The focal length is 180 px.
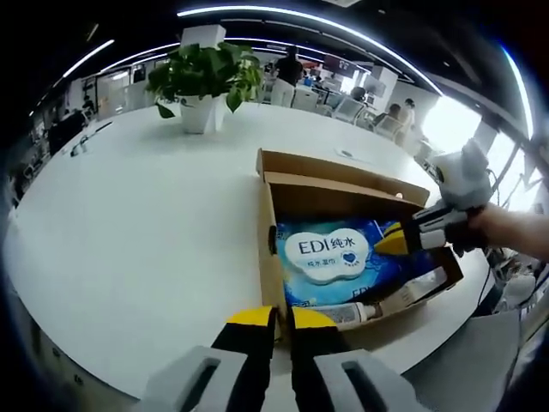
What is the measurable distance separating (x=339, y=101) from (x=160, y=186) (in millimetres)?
2649

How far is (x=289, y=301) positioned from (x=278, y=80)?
2833 millimetres

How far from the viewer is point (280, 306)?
116mm

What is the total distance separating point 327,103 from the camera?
2.29 meters

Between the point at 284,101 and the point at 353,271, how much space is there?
2822 mm

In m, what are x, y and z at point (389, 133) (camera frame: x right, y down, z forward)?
(1.795, -1.535, 2.397)

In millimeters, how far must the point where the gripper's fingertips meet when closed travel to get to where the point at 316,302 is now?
72

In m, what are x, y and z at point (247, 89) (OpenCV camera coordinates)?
(-0.103, -0.389, 0.410)

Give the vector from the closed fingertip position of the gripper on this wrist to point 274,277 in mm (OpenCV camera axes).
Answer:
(-4, -10, 10)

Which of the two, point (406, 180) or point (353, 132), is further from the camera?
point (353, 132)

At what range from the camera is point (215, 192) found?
11.82 inches

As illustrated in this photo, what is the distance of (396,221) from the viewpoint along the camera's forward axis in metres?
0.26

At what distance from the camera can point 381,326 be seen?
0.19 meters

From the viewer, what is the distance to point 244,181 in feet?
1.11

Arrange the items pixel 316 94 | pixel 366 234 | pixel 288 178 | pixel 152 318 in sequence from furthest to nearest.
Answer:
pixel 316 94 > pixel 288 178 > pixel 366 234 > pixel 152 318

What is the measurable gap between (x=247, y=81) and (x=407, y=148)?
4287 millimetres

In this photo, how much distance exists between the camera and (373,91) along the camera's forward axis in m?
2.54

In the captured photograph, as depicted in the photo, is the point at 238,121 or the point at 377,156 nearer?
the point at 238,121

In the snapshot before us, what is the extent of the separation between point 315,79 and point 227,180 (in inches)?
212.63

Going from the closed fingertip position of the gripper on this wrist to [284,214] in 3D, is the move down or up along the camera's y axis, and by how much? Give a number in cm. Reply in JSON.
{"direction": "up", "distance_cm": 6.3}

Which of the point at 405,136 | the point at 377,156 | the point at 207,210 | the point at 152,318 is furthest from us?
the point at 405,136

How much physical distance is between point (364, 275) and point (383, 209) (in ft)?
0.38

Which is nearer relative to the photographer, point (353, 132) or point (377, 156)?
point (377, 156)

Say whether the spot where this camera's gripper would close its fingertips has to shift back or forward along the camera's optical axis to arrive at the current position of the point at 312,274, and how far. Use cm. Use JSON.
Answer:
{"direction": "forward", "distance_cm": 6.9}

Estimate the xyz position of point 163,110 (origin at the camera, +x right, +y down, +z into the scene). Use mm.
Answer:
(-381, -363, 395)

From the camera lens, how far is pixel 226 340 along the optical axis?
65 millimetres

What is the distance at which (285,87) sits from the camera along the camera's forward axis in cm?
207.1
